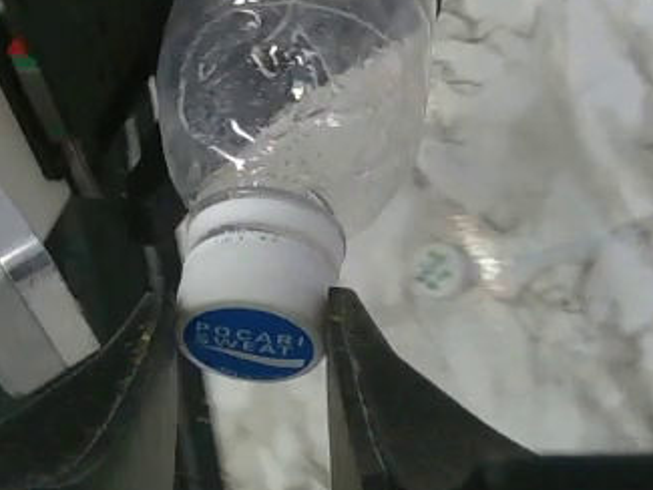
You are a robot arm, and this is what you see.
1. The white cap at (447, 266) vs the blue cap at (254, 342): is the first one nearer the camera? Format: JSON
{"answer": false}
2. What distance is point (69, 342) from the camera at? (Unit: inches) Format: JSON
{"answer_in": 7.1}
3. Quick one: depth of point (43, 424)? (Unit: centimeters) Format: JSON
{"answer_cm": 8.4}
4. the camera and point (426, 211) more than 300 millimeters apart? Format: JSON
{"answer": true}
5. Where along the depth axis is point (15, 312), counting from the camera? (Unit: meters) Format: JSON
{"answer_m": 0.166}
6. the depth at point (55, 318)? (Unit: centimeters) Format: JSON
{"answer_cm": 17.4}
